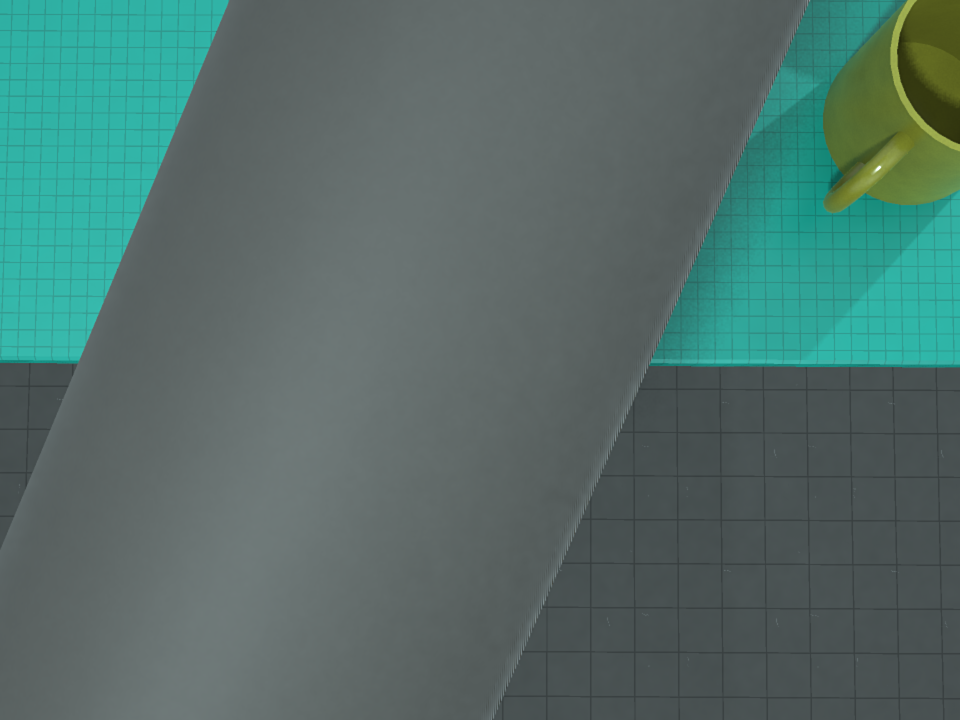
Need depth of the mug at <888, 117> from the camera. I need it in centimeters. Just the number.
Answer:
54.9
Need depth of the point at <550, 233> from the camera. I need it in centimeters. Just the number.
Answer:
15.5
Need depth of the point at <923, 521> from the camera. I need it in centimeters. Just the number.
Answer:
154.2
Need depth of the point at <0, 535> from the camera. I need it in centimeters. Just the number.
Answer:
154.4
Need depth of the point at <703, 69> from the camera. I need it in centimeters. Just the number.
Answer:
16.1
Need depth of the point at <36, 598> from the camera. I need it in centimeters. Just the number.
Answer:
16.2
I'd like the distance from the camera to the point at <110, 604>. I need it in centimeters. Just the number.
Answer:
15.7
